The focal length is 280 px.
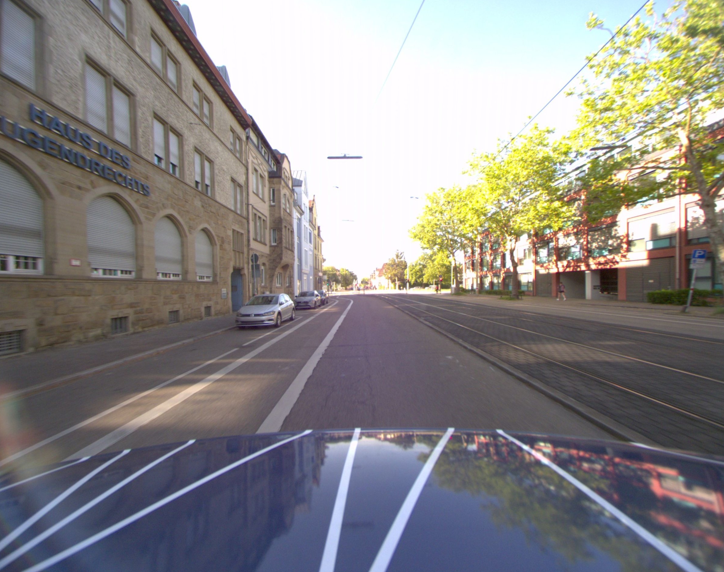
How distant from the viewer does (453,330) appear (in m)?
9.07

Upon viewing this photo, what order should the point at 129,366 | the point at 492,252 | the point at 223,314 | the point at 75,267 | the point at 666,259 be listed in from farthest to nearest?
the point at 492,252, the point at 666,259, the point at 223,314, the point at 75,267, the point at 129,366

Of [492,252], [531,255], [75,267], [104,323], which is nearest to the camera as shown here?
[75,267]

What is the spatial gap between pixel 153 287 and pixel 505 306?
66.5 ft

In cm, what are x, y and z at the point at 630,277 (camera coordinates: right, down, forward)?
(2061, -64, 2155)

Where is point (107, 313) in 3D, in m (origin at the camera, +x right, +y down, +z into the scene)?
(-8.12, 0.88, 8.65)

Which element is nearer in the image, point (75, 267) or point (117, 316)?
point (75, 267)

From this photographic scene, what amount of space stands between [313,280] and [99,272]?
117 ft

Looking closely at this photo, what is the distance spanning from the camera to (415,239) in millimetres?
49826

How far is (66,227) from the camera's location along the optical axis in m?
7.54

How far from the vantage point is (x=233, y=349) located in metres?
8.10

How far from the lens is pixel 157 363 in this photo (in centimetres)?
675

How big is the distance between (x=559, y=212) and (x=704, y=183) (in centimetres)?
821

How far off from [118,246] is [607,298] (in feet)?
114

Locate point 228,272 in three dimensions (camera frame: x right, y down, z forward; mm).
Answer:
(-8118, -799, 16620)

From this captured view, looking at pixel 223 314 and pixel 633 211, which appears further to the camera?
pixel 633 211

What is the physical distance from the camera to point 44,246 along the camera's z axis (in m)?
7.08

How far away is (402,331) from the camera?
985 cm

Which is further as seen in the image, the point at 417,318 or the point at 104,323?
the point at 417,318

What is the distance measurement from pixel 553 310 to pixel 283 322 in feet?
49.2

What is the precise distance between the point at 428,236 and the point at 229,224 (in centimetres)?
3036

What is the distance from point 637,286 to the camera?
21.0 meters

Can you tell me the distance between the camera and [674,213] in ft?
60.7
